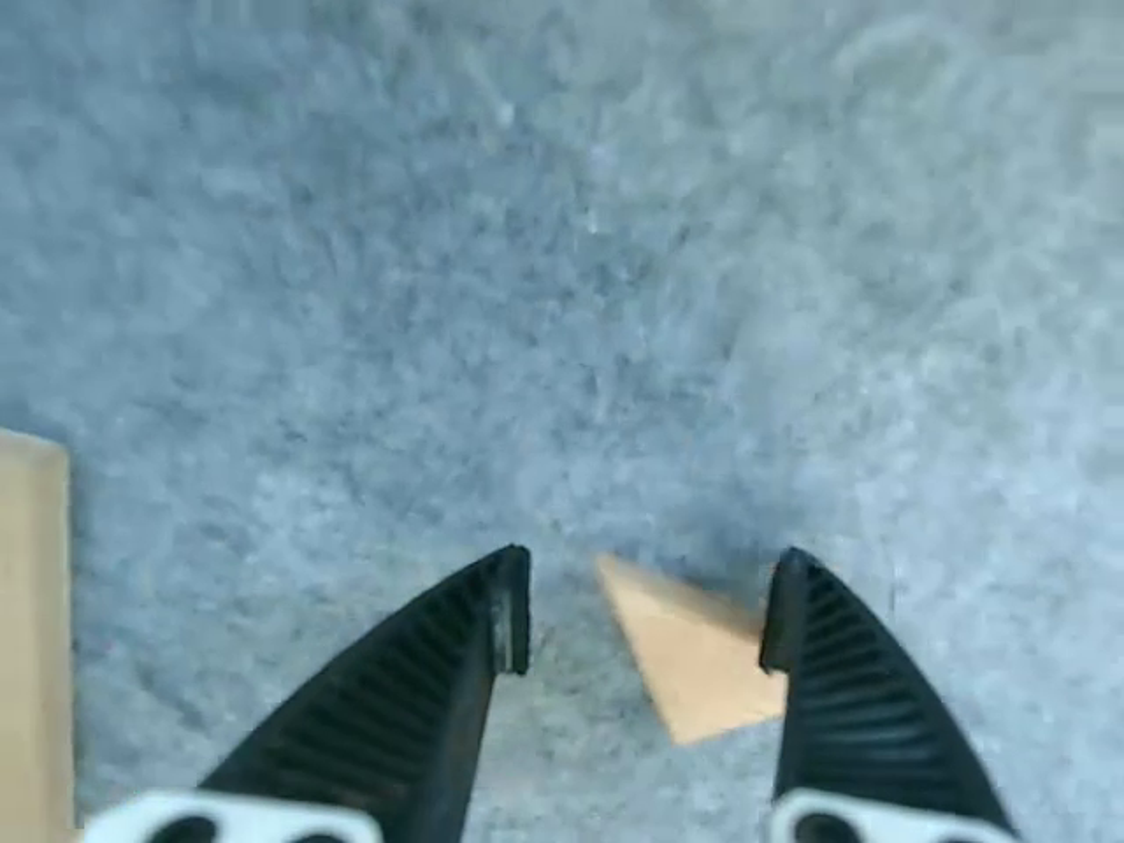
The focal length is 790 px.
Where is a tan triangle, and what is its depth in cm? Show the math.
Pixel: (696, 661)
Edges: (635, 659), (748, 609)
Size in the image = √((748 − 635)² + (659 − 609)²) = 124 px
Actual size ≈ 2.0 cm
Depth = focal length × actual size / size in the image = 790 × 2.0 / 124 = 12.7 cm
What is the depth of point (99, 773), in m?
0.144
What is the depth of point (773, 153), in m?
0.105
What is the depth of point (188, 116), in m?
0.104
